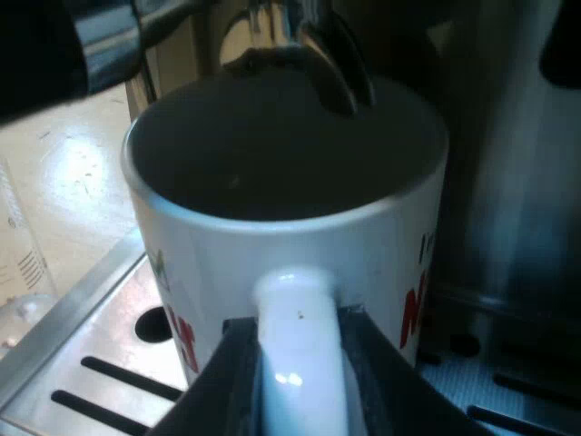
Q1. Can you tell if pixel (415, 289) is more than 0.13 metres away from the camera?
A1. Yes.

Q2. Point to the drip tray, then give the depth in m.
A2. (100, 318), 0.224 metres

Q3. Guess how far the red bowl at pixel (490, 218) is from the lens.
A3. This photo doesn't show any red bowl.

